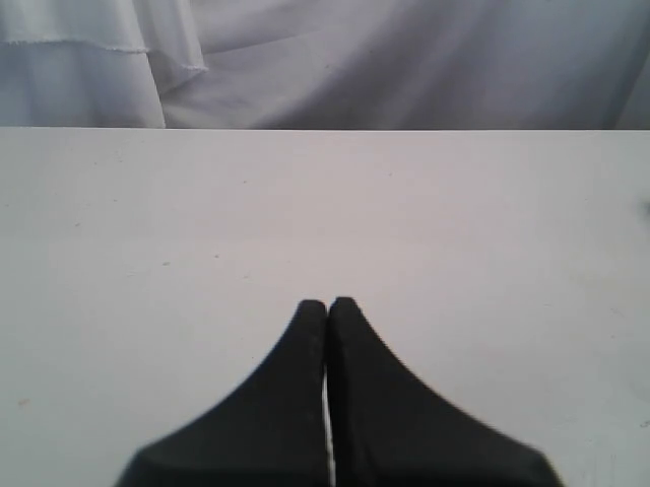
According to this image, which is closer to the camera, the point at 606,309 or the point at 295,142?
the point at 606,309

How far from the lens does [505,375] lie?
33.0 cm

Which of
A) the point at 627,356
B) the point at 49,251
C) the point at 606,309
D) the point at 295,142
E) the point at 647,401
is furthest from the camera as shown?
the point at 295,142

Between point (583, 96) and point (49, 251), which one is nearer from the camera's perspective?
point (49, 251)

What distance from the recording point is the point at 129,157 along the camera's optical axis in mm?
597

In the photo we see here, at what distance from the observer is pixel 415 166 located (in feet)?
1.907

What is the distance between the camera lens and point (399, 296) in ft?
1.294

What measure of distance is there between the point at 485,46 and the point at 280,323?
64.9cm

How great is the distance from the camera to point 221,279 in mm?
411

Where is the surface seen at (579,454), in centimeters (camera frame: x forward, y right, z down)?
(28.5, 14.5, 13.2)

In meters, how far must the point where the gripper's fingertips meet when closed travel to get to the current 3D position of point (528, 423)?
0.235

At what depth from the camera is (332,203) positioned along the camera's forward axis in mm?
513

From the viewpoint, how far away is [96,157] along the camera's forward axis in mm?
596

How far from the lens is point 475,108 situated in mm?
877

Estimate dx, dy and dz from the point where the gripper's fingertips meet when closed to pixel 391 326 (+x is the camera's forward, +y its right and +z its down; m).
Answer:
(0.247, 0.048, 0.045)

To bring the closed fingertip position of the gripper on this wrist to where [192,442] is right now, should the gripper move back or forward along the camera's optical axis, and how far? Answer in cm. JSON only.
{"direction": "back", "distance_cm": 6.1}

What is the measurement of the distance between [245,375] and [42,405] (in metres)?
0.124

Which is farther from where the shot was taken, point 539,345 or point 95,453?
point 539,345

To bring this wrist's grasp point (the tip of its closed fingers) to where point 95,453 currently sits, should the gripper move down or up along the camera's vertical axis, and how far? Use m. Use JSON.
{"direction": "down", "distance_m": 0.099}

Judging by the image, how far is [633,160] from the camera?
1.952 ft

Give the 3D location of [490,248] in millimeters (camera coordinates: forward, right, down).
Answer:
(449, 149, 24)

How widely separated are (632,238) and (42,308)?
50.3 centimetres

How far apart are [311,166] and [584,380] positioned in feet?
1.167

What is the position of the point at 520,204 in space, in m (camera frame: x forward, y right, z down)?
(0.512, 0.201, -0.017)

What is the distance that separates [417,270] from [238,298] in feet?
0.495

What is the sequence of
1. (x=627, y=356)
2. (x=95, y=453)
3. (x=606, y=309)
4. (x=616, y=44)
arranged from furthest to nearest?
1. (x=616, y=44)
2. (x=606, y=309)
3. (x=627, y=356)
4. (x=95, y=453)

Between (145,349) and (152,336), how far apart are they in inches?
0.48
